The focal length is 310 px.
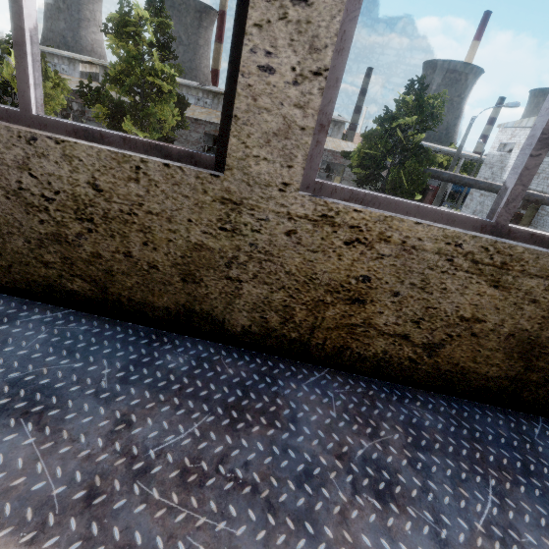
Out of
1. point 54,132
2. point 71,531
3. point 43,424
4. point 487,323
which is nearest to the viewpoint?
point 71,531

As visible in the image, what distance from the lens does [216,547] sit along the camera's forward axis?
0.96 meters

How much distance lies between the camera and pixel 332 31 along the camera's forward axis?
3.79ft

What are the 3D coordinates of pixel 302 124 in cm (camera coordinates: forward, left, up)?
(129, -12, 62)

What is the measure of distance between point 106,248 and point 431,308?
1.68 meters

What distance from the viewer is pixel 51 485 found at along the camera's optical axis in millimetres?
1002

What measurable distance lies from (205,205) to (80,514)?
1.19 m

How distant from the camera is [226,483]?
1.13 meters

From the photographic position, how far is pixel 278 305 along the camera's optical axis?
1.66 meters

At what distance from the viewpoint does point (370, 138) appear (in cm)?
1646

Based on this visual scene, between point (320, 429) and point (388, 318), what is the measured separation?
644 millimetres

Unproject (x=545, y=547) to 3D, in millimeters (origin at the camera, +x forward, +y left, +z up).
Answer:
(1186, -992, -998)

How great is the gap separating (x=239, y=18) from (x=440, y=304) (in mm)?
1560

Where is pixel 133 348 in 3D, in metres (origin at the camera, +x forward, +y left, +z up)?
(1.61, 0.73, -0.38)

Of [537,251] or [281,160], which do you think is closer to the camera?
[281,160]

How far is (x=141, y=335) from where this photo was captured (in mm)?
1707

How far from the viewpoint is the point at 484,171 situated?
38115 mm

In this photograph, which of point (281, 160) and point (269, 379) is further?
point (269, 379)

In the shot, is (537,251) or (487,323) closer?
(537,251)

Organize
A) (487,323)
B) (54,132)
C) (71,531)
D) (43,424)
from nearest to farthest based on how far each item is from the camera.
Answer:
(71,531) → (43,424) → (54,132) → (487,323)

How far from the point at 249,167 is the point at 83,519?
136cm

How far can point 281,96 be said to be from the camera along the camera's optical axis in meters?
1.26

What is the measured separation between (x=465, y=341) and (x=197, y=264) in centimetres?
145
